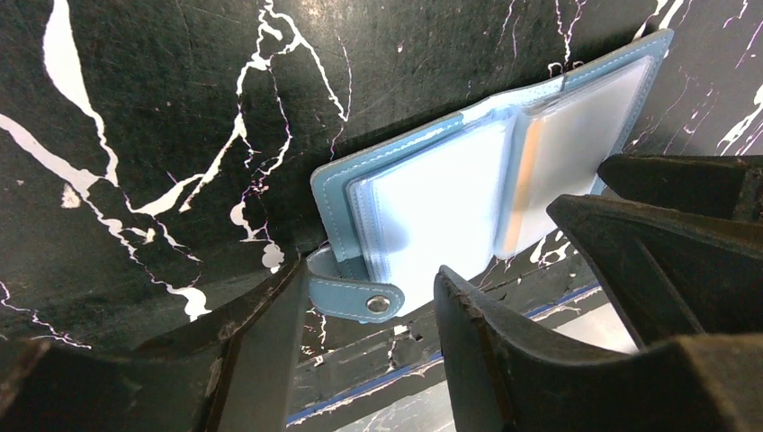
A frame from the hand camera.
- what sideways move puts the gripper in line with the snap strap at pixel (x=346, y=297) (cm)? Use signs: + is right.
= -0.9
